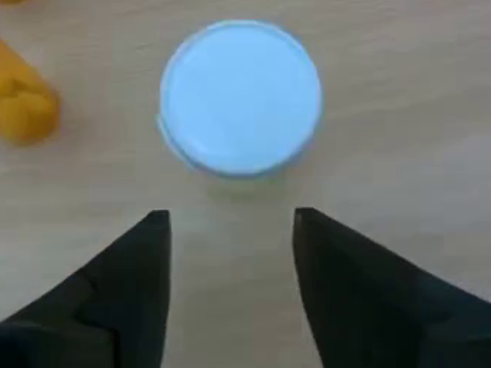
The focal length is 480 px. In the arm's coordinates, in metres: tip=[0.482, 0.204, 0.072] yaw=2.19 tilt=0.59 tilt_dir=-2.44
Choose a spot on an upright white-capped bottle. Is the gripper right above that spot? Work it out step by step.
Upright white-capped bottle: at (238, 99)
Where the gripper would land: (229, 237)
Error right in the image: about 0.001 m
Error up in the image: about 0.019 m
Image right, in the arm's axes = (cos(yaw), sin(yaw)) = (cos(2.19), sin(2.19)) = (-0.580, 0.814)
Image up, in the arm's axes = (-sin(yaw), cos(yaw)) = (-0.814, -0.580)
Move = error right * image right + error up * image up = 0.001 * (-0.580, 0.814) + 0.019 * (-0.814, -0.580) = (-0.016, -0.010) m
Target = tip + move = (0.482, 0.204) + (-0.016, -0.010) = (0.466, 0.194) m
Length of the move = sqrt((-0.016)^2 + (-0.010)^2) = 0.019 m
Lined up (within 0.02 m)? 0.019 < 0.02, so yes
